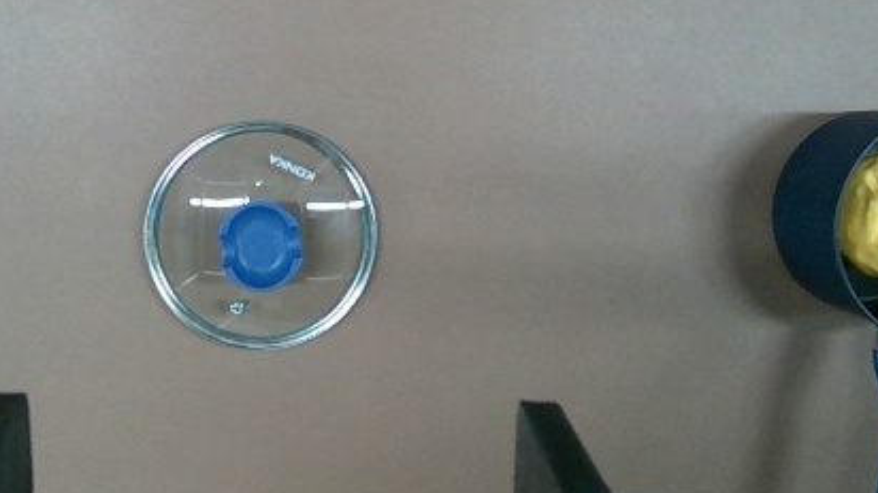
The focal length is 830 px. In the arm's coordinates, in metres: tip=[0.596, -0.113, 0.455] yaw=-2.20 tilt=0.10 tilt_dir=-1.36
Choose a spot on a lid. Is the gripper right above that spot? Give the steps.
Lid: at (261, 223)
Spot straight below the gripper: (272, 220)
Offset right in the image ≈ -0.007 m
Offset up in the image ≈ -0.002 m
Image right, in the arm's axes = (cos(yaw), sin(yaw)) = (cos(-2.20), sin(-2.20)) = (-0.589, -0.808)
Image up, in the arm's axes = (-sin(yaw), cos(yaw)) = (0.808, -0.589)
Move = offset right × image right + offset up × image up = -0.007 × (-0.589, -0.808) + (-0.002) × (0.808, -0.589) = (0.003, 0.007) m
Target = tip + move = (0.596, -0.113) + (0.003, 0.007) = (0.599, -0.106) m
Distance to move = √(0.003² + 0.007²) = 0.008 m
Lined up (within 0.02 m)? 0.008 < 0.02, so yes
